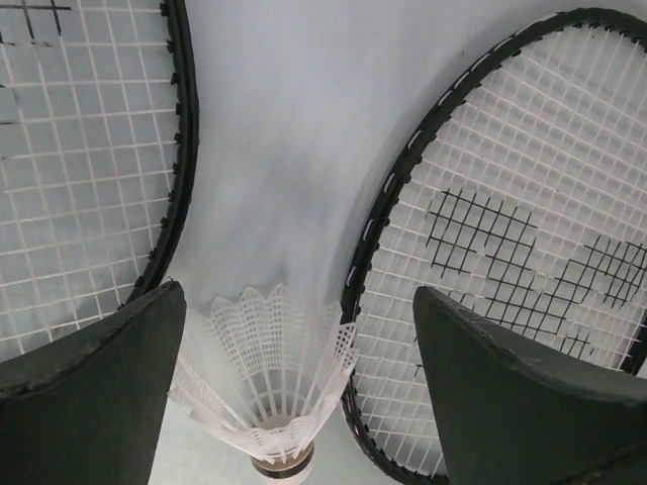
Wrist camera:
**Question:** camera to the spot at (432, 435) longer than camera to the spot at (211, 399)?
**Answer:** Yep.

**Question:** Tell me the distance from the camera to the spot at (244, 126). (in mm)
**Answer:** 147 mm.

**Question:** Which one is closer up, the spot at (426, 129) or the spot at (642, 321)?
**Answer:** The spot at (426, 129).

